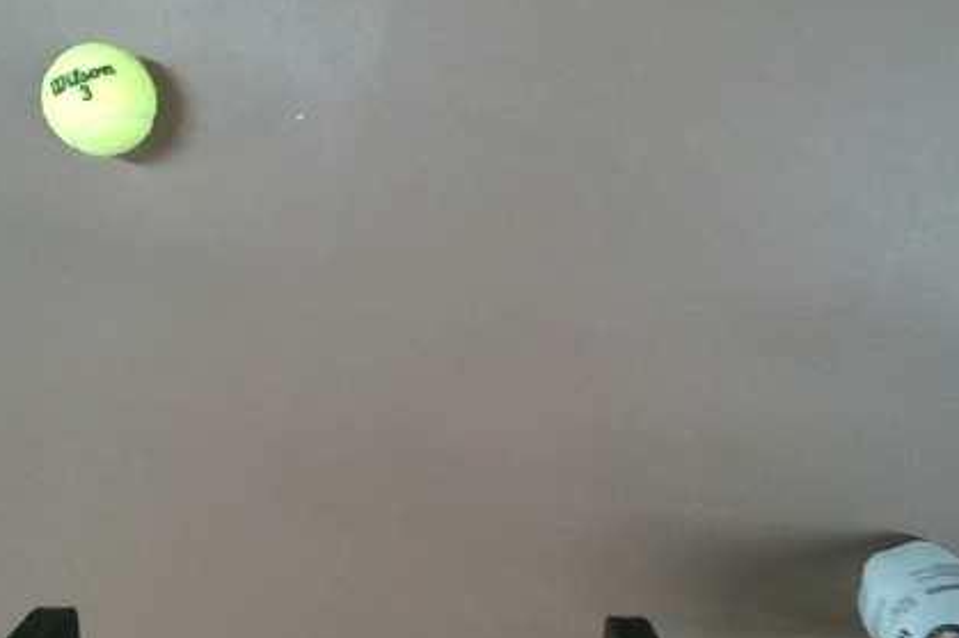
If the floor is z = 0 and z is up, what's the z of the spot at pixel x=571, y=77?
0.0 centimeters
